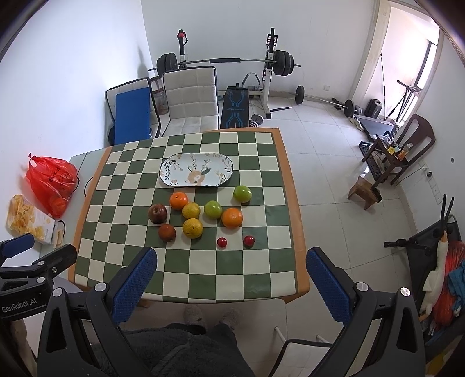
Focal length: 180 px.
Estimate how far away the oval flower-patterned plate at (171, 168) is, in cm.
68.4
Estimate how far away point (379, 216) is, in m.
1.337
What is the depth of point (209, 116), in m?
1.321
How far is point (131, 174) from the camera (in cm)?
66.9
